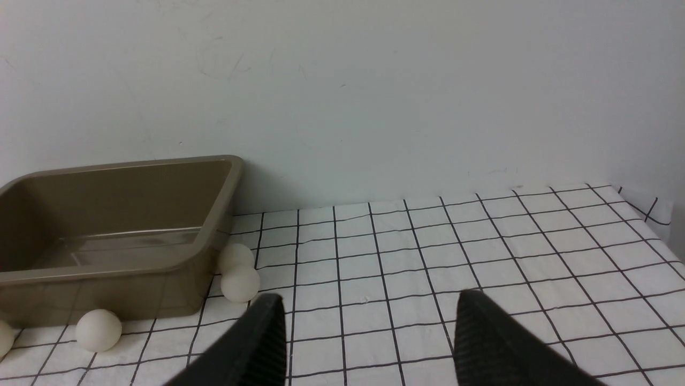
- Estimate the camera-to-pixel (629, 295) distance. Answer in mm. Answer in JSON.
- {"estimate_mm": 464}
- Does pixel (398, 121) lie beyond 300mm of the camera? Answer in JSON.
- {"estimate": true}
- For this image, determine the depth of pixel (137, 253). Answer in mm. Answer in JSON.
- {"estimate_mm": 600}
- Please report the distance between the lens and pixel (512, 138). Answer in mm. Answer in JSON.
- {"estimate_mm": 609}
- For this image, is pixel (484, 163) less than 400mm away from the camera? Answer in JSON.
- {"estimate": false}
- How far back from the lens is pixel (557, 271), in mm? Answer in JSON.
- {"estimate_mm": 503}
